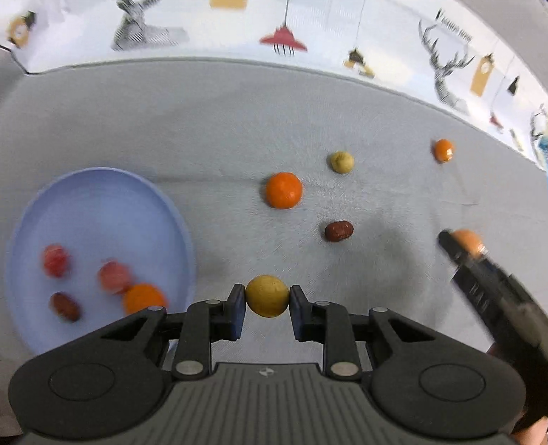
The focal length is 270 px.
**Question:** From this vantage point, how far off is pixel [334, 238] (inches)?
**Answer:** It's 10.2 inches away.

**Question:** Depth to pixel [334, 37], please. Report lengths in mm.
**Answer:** The camera is 370 millimetres from pixel [334, 37].

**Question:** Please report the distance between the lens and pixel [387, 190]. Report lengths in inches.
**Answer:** Around 12.2 inches.

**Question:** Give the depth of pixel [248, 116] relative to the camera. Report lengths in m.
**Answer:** 0.293 metres.

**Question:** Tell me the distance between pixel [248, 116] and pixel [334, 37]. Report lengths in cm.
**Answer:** My estimate is 25.3 centimetres.

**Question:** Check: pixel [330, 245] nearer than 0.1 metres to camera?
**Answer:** no

